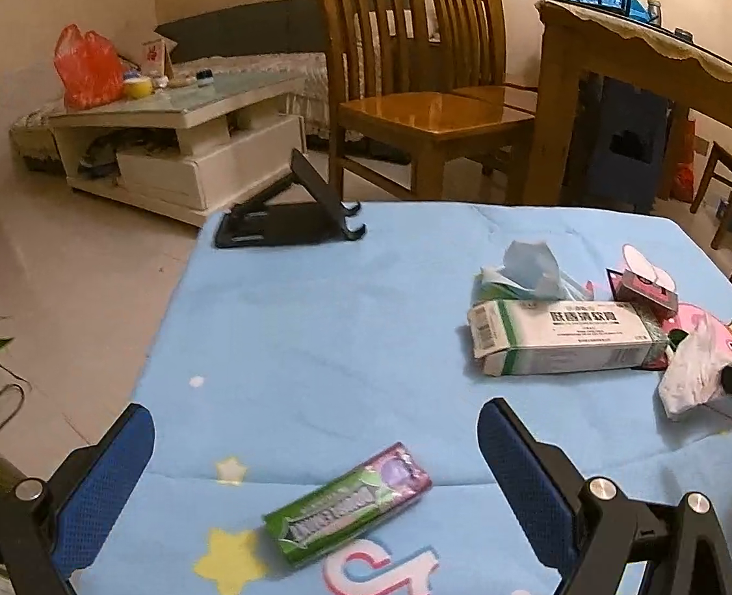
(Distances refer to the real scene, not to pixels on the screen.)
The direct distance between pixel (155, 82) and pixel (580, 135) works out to 173.4cm.
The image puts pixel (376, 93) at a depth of 108.5cm.
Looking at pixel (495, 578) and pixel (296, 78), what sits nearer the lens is pixel (495, 578).
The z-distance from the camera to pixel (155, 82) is 130.3cm.
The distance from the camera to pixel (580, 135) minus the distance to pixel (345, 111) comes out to 36.1cm.
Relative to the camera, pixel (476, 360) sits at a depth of 26.5cm.
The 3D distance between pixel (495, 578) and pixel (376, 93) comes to 119.4cm.
